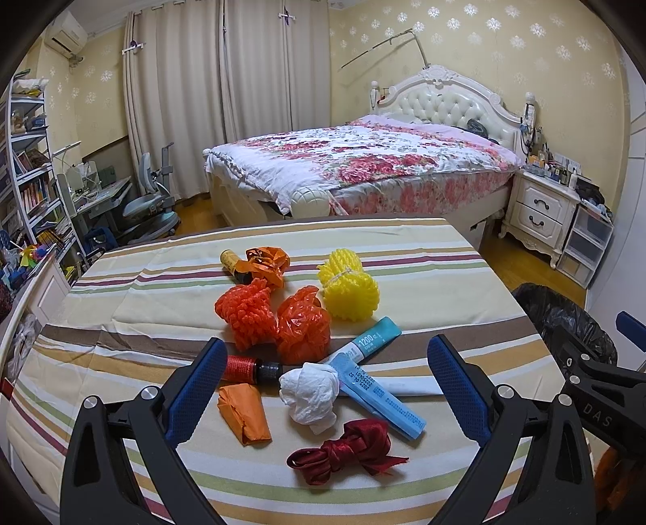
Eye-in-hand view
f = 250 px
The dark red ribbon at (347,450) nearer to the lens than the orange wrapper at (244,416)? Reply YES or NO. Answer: YES.
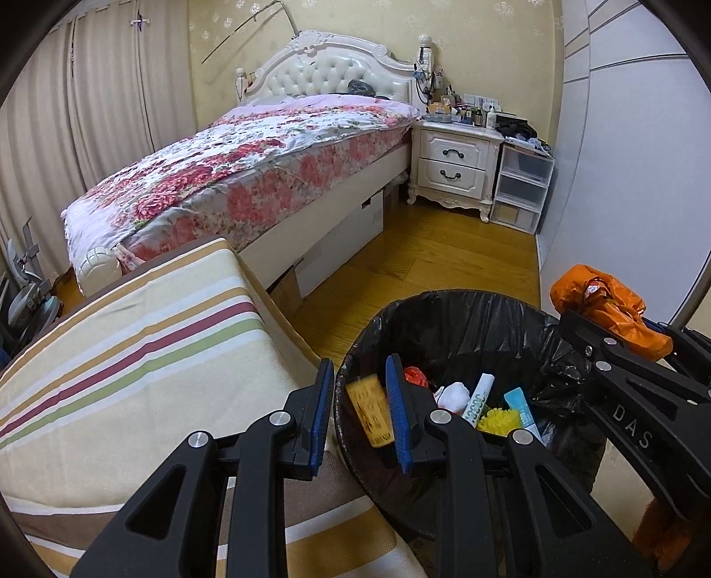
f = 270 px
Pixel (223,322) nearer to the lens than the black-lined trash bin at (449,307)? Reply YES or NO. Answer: YES.
